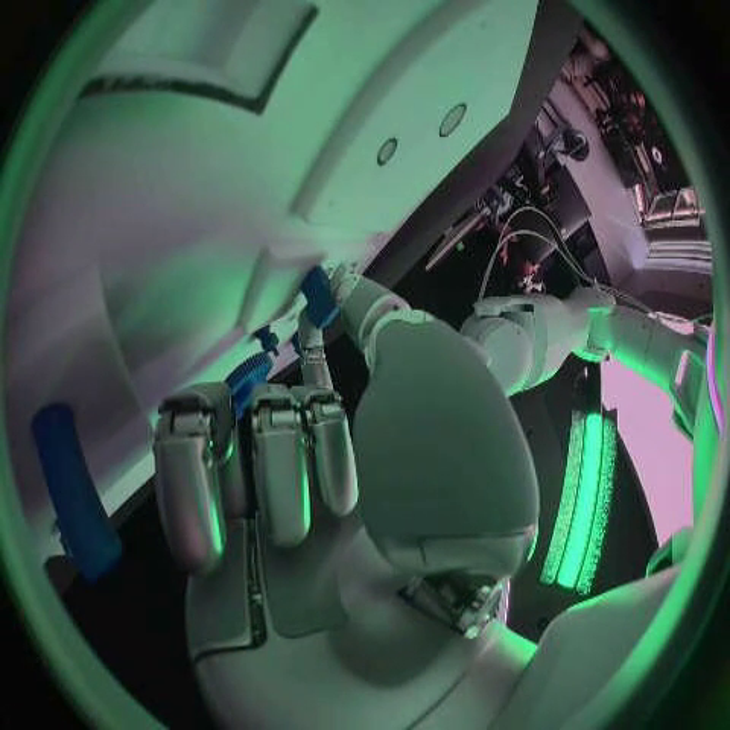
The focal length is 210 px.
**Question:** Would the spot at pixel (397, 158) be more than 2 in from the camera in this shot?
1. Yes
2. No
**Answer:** 1

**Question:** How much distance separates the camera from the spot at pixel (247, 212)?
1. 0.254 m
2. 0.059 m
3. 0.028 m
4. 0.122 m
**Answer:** 2

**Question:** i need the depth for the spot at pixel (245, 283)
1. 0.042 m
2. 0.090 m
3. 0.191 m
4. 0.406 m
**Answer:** 2

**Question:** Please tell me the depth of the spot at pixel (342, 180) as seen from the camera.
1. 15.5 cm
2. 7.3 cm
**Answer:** 2

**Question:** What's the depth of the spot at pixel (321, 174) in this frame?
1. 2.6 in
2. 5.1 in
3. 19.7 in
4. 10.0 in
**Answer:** 1

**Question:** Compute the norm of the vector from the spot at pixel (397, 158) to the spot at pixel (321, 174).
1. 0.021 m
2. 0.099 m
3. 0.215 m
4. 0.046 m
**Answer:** 4

